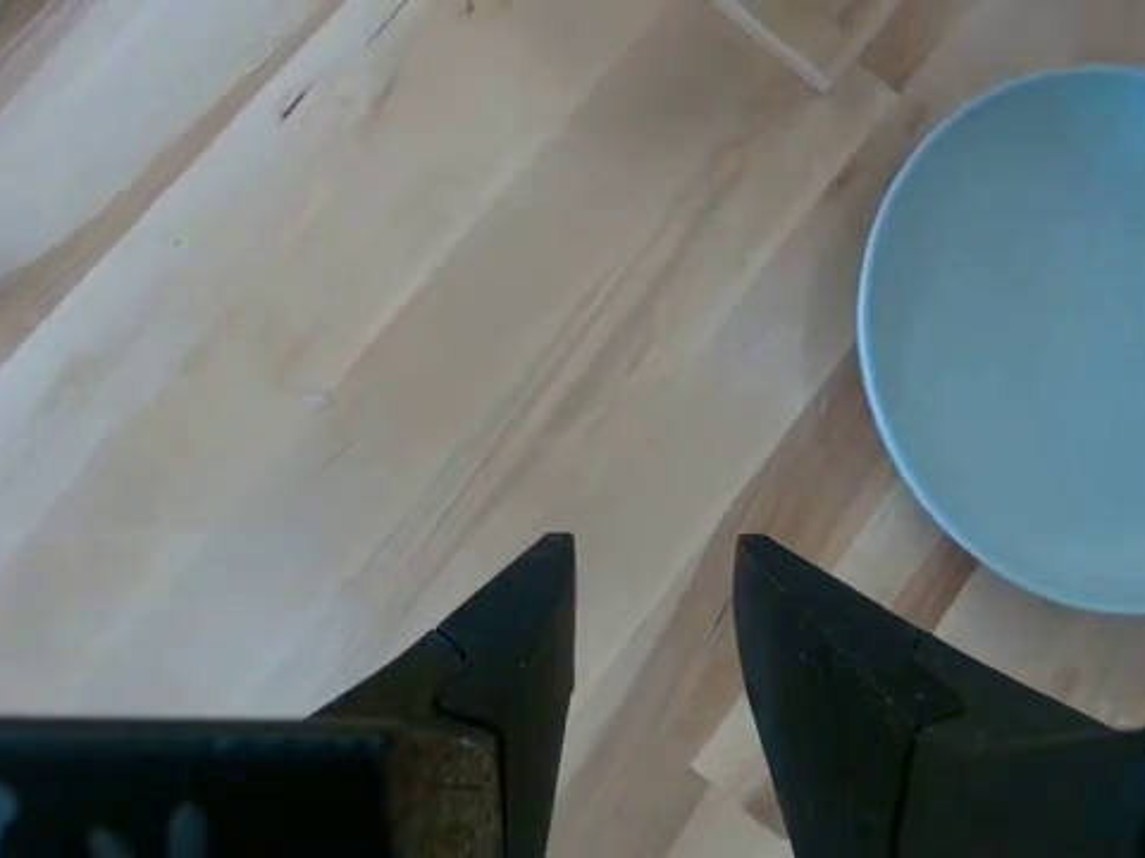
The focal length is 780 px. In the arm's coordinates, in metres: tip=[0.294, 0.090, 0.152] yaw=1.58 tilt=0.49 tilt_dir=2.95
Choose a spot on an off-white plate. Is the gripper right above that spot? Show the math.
Off-white plate: pixel (1117, 334)
Going straight down, the gripper lands at: (579, 550)
Error right in the image ≈ 0.211 m
Error up in the image ≈ 0.081 m
Image right, in the arm's axes = (cos(yaw), sin(yaw)) = (cos(1.58), sin(1.58)) = (-0.009, 1.000)
Image up, in the arm's axes = (-sin(yaw), cos(yaw)) = (-1.000, -0.009)
Move = error right * image right + error up * image up = 0.211 * (-0.009, 1.000) + 0.081 * (-1.000, -0.009) = (-0.083, 0.210) m
New position = tip + move = (0.294, 0.090) + (-0.083, 0.210) = (0.211, 0.300) m
Length of the move = sqrt((-0.083)^2 + 0.210^2) = 0.226 m
Lined up (within 0.02 m)? 0.226 >= 0.02, so no
